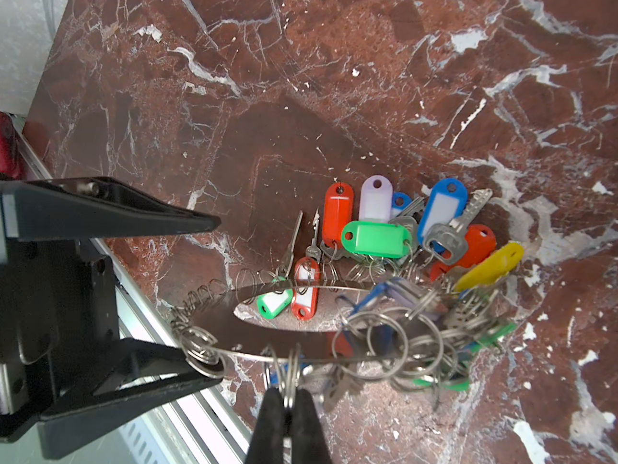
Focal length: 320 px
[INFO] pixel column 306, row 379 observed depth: 12 cm.
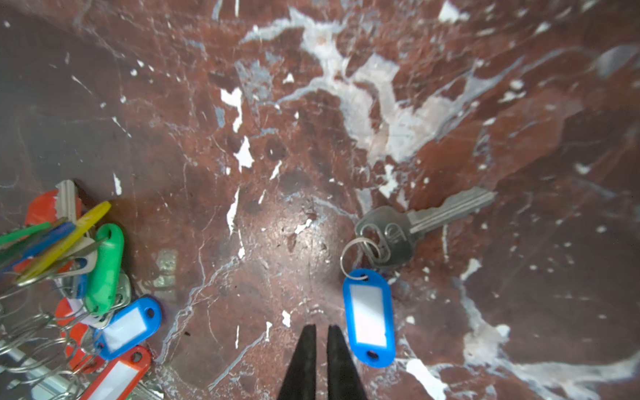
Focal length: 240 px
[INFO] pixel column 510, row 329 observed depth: 10 cm.
